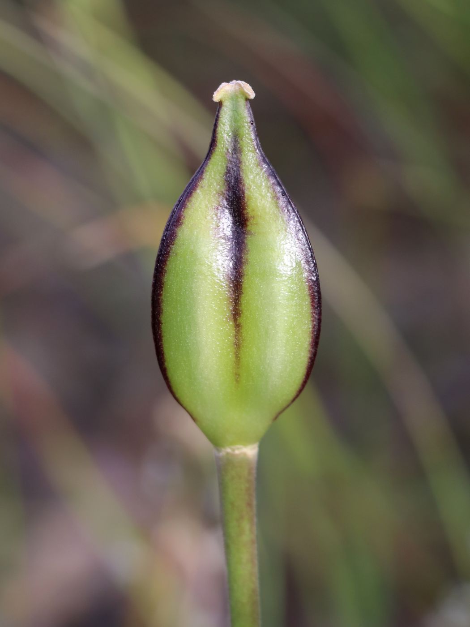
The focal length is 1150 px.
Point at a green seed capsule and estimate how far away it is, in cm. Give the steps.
Position in the image: (235, 286)
Edge pixels: (235, 81), (235, 444)
Apparent size = 444 - 81 = 363 px
Actual size ≈ 2.6 cm
Distance from the camera = focal length × actual size / apparent size = 1150 × 2.6 / 363 = 8.2 cm
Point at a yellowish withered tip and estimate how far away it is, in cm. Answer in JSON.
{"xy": [233, 90], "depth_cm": 8.0}
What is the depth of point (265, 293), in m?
0.082
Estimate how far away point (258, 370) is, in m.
0.084
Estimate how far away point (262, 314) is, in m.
0.082
